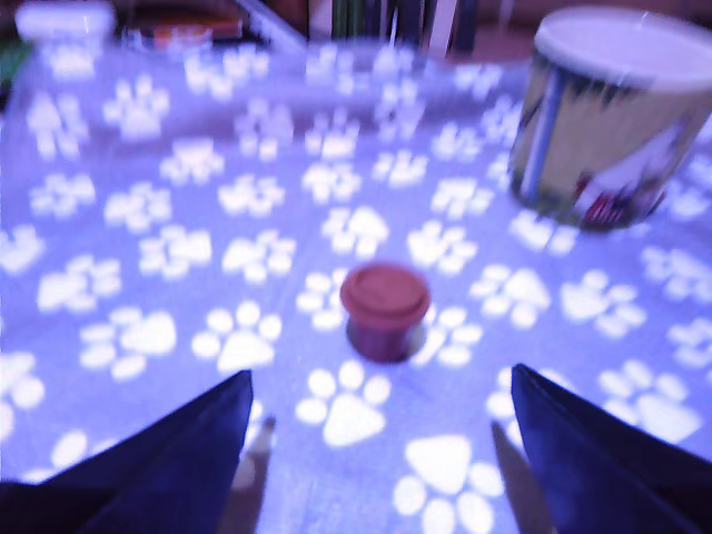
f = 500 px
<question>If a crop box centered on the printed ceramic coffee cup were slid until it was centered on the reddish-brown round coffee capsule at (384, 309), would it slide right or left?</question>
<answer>left</answer>
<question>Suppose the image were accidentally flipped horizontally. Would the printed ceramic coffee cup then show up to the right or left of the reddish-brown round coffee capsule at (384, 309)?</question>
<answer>left</answer>
